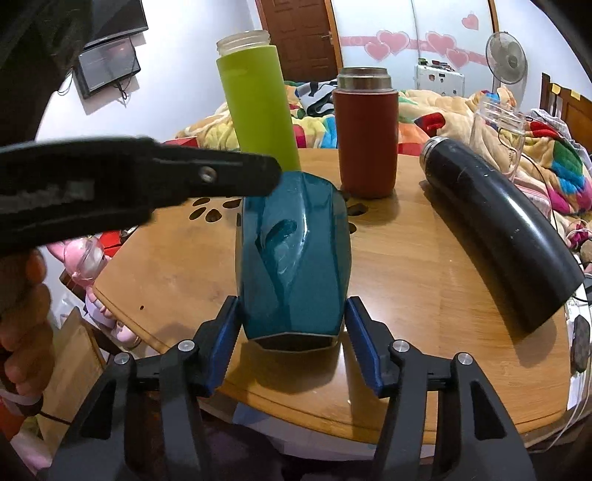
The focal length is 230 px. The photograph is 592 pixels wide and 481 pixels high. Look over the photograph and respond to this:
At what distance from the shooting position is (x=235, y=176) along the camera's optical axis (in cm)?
7.9

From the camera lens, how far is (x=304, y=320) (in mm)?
95

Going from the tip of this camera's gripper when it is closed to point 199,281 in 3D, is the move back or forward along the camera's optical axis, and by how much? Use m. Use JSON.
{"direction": "forward", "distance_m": 0.055}

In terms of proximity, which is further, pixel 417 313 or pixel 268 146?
pixel 268 146

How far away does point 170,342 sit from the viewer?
0.145 m

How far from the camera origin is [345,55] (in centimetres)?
149.1

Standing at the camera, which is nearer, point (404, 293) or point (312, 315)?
point (312, 315)

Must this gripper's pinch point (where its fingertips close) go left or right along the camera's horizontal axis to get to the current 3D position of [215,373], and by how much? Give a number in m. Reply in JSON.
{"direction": "left", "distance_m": 0.029}

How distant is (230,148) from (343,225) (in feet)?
1.761

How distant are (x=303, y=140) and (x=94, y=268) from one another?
52.3 cm

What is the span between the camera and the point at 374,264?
164 millimetres

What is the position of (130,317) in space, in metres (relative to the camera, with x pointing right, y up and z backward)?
(-0.149, -0.067, -0.167)

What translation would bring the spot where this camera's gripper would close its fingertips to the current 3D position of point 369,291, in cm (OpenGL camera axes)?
(5.3, 0.5, -2.1)

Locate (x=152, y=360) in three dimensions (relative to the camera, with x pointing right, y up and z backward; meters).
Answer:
(-0.055, -0.045, -0.070)

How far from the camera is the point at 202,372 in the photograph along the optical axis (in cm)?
6.7

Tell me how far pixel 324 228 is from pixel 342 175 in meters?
0.140

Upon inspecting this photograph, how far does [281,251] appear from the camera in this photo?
4.01 inches

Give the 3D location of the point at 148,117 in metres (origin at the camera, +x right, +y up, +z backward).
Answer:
(-0.930, 0.840, -1.103)

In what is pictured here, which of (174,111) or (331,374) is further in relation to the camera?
(174,111)

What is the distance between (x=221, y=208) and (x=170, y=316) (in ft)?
0.460

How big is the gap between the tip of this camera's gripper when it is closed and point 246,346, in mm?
42

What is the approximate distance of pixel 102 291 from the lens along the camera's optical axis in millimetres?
199

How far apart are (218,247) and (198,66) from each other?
2006mm

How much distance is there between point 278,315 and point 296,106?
0.999 m

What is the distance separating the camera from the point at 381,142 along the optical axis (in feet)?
0.569

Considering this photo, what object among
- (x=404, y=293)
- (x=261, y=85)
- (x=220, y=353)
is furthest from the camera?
(x=261, y=85)

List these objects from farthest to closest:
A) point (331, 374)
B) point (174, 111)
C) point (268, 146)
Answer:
point (174, 111) > point (268, 146) > point (331, 374)
